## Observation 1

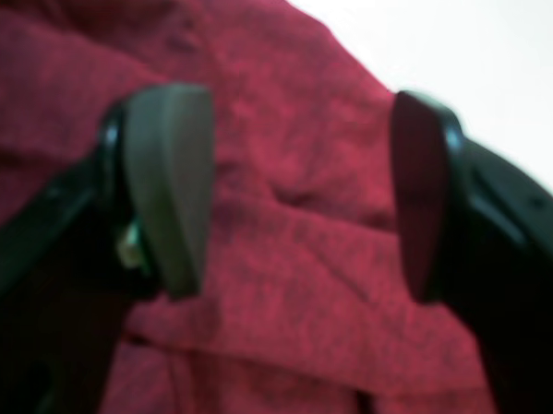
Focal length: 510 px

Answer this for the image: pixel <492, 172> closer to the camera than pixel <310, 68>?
Yes.
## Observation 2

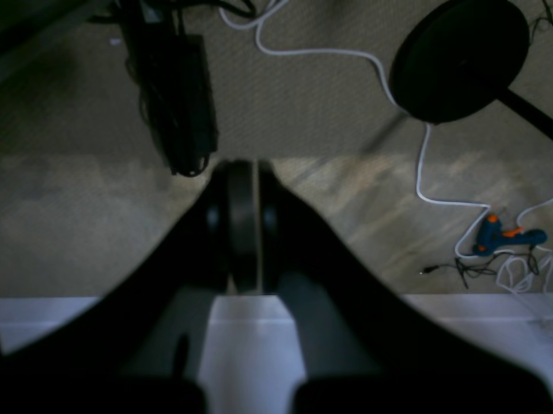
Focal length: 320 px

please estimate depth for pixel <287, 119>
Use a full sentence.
The distance from the camera to pixel <287, 119> comes out to 25.5 in.
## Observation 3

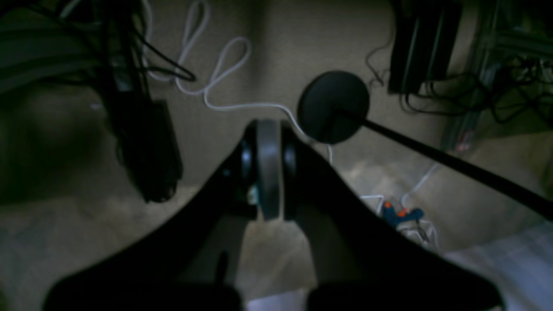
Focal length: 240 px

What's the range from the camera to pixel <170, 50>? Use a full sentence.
The distance from the camera to pixel <170, 50> comes out to 12.6 in.
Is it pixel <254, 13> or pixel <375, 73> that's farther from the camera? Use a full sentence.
Seen from the camera, of pixel <254, 13> and pixel <375, 73> the further one is pixel <375, 73>.
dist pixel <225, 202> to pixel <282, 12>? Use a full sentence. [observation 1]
distance from pixel <225, 202> to pixel <282, 12> is roughly 3.0 in
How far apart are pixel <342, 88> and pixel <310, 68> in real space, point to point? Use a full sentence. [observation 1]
In the real scene, pixel <342, 88> and pixel <310, 68> are separated by 0.5 in, point to point.
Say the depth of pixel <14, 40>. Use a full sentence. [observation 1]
From the lens, pixel <14, 40> is about 6.6 in away.
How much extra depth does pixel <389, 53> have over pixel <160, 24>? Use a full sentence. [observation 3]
The depth of pixel <389, 53> minus the depth of pixel <160, 24> comes out to 4.4 in.
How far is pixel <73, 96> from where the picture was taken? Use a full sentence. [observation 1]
The distance from the camera to pixel <73, 96> is 6.6 in.
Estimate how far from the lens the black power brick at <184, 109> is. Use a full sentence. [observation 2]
In camera coordinates, the black power brick at <184, 109> has a depth of 22.0 in.
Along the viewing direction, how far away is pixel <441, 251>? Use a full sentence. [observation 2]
Pixel <441, 251> has a depth from the camera of 38.3 in.
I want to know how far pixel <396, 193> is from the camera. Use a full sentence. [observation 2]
The distance from the camera to pixel <396, 193> is 31.7 in.
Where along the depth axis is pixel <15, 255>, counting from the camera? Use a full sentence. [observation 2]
The z-distance from the camera to pixel <15, 255> is 33.1 in.
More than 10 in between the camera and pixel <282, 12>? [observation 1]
No.
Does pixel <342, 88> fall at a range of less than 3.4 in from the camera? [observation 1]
No.
